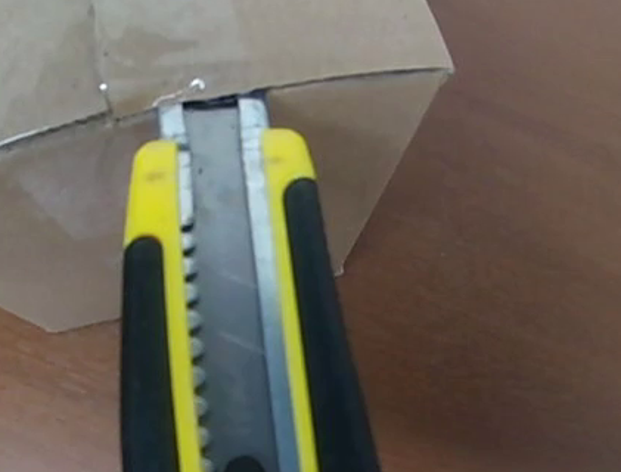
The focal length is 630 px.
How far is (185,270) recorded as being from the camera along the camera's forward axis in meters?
0.08

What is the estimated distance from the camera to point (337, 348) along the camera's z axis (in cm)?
7.7

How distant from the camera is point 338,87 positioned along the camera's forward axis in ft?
0.35

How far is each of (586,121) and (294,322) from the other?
1.011 feet

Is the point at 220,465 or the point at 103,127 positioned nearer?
the point at 220,465

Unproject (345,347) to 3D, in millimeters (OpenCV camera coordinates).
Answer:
(4, 14, 78)

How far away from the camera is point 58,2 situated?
10.7 cm

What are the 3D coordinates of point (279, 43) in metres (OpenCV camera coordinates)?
(-0.005, -0.034, 0.107)

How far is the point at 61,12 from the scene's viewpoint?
10.6cm

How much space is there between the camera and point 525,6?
35.0 centimetres

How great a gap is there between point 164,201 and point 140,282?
0.01 meters

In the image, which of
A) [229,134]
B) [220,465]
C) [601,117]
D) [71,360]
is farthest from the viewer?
[601,117]

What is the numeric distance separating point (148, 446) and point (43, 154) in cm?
5.8

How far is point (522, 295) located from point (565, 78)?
0.14 metres

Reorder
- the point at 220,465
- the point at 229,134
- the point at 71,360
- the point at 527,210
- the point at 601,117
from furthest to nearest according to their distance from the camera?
the point at 601,117, the point at 527,210, the point at 71,360, the point at 229,134, the point at 220,465

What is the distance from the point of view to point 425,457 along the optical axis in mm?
256

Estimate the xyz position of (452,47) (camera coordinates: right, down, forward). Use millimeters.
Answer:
(78, -105, 327)

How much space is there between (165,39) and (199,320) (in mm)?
54

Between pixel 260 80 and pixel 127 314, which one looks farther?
pixel 260 80

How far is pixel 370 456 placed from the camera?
0.07 meters

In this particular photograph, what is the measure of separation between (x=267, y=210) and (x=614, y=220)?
0.28 metres

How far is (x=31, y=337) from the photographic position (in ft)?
0.80
